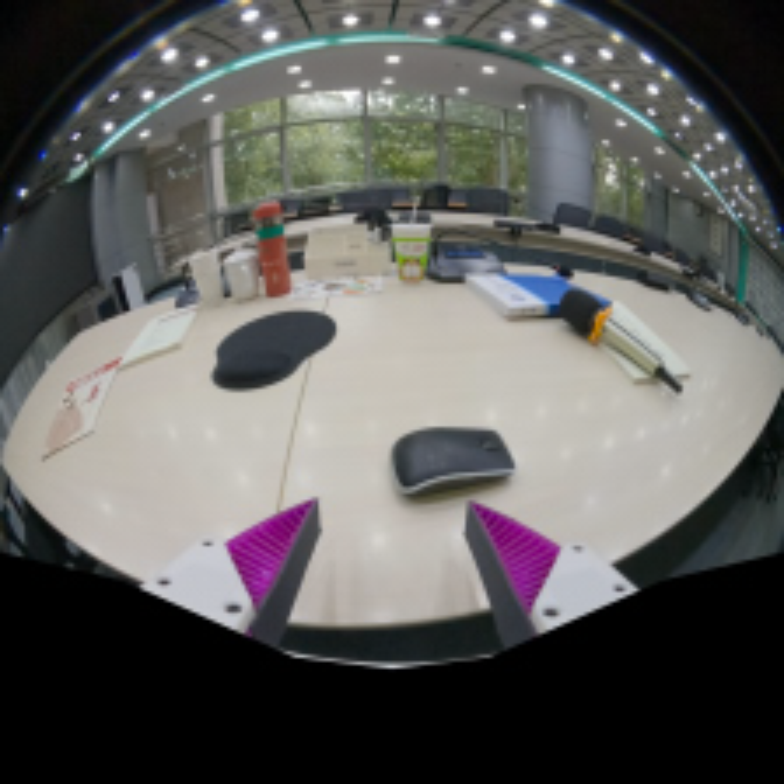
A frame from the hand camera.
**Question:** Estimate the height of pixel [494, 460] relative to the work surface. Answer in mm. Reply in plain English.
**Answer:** It's 19 millimetres up.

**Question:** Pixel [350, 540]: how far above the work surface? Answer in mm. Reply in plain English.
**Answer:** It's 0 millimetres up.

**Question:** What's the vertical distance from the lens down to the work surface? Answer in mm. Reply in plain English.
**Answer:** It's 220 millimetres up.

